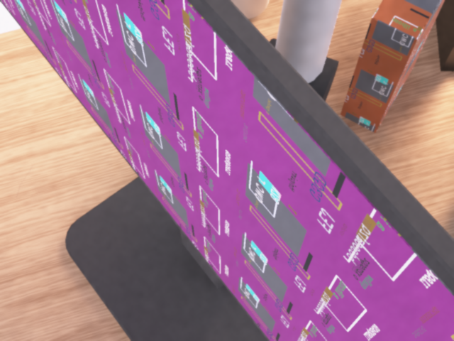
(1) Need depth of the box at pixel <388, 58> from the camera.
Solution: Approximately 24.4 inches
(2) From where this photo was taken, how far away is the point at <143, 252>?
Solution: Approximately 26.8 inches
(3) How far off is the point at <167, 273> from whoever took this picture?
Solution: Approximately 26.5 inches
(4) In terms of distance to the camera, which is greater: the point at <372, 177> or the point at <202, 320>?
Solution: The point at <202, 320>
(5) Could you estimate how far the point at <35, 187> is from the camera?
Solution: Approximately 28.2 inches
(6) Quick one: depth of the point at <108, 315>?
Solution: Approximately 26.3 inches
